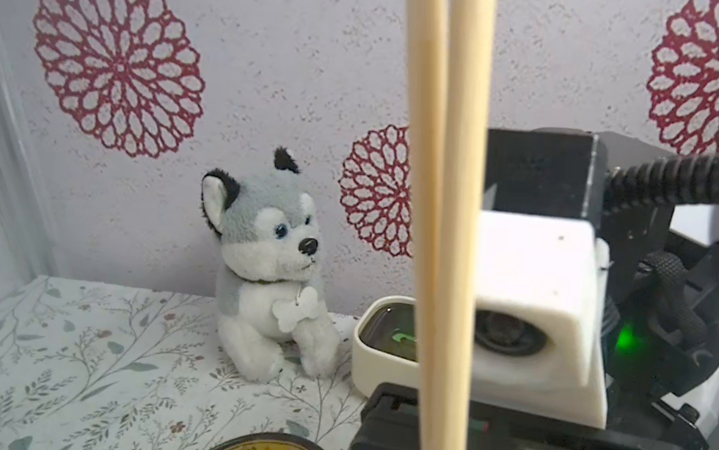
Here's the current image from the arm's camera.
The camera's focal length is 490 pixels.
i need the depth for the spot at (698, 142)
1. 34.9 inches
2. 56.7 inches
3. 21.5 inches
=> 3
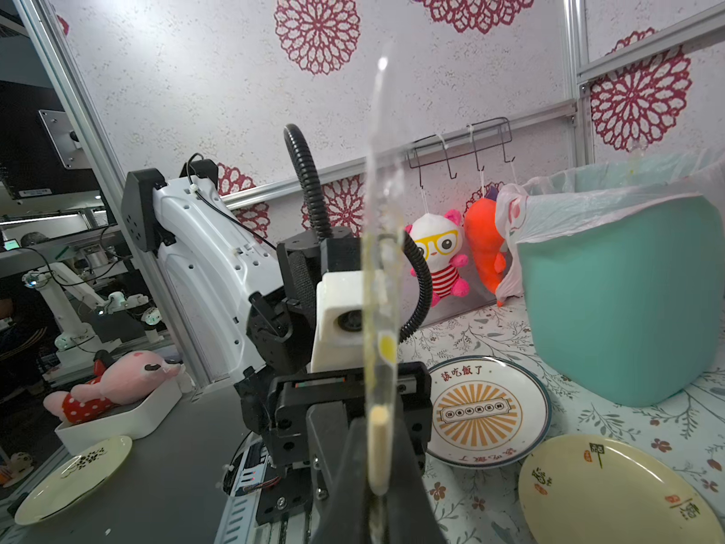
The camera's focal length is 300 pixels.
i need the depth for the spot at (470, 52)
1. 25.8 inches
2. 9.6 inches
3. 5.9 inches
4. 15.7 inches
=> 1
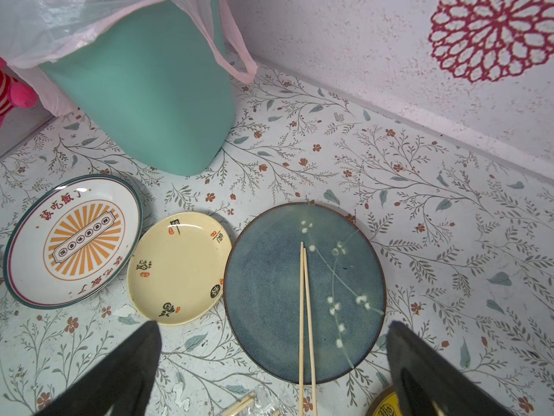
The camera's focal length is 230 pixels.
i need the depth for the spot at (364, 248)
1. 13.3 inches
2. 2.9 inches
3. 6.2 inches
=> 1
